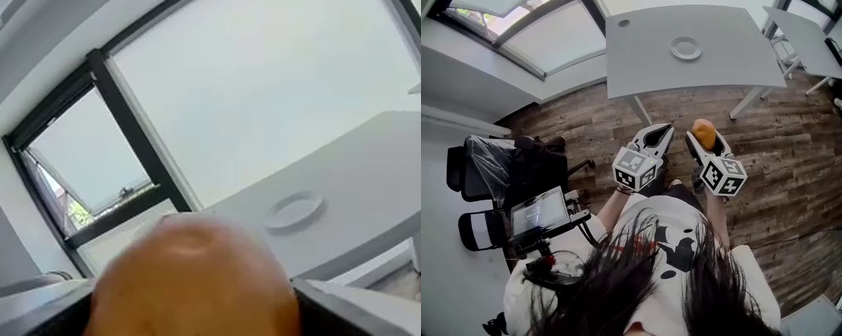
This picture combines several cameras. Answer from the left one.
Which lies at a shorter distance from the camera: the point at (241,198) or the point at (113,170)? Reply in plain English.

Should be the point at (241,198).

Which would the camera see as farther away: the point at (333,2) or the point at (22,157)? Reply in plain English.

Probably the point at (22,157).

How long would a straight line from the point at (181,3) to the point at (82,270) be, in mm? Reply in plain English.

About 1794 mm.

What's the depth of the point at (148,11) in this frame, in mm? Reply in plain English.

Around 1116 mm.

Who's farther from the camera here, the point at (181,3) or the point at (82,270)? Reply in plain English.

Farther: the point at (82,270)

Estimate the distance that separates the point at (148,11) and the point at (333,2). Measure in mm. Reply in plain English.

Around 1031 mm.

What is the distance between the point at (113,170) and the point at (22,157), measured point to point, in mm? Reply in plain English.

It comes to 669 mm.

